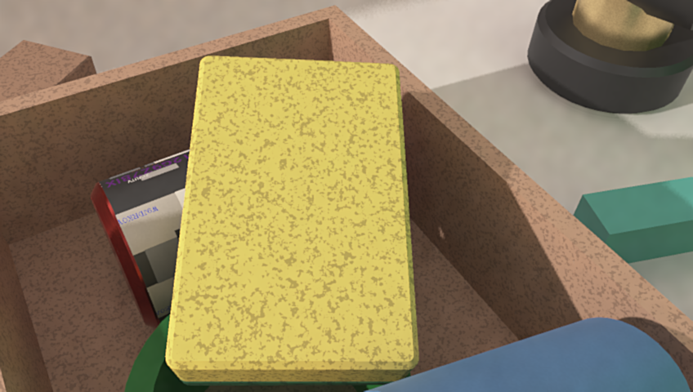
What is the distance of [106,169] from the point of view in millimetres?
299

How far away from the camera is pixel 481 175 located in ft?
0.812

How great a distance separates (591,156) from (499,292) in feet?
0.441

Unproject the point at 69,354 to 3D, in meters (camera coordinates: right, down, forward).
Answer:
(-0.118, 0.067, 0.258)

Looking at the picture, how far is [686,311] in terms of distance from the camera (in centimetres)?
28.6

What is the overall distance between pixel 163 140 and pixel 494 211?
167mm

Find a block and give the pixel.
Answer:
[641,219]

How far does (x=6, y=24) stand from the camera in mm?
435

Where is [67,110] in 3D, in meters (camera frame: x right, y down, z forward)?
(-0.123, -0.038, 0.267)

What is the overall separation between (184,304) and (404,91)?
5.70 inches

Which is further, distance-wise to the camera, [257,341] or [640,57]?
[640,57]

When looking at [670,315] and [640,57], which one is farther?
[640,57]

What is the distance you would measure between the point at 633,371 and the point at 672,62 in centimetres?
26.4

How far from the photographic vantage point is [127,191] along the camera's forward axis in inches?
9.20

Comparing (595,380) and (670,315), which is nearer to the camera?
(595,380)

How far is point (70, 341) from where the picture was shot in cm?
26.2

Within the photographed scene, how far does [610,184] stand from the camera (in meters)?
0.342

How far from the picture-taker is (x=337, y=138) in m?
0.210
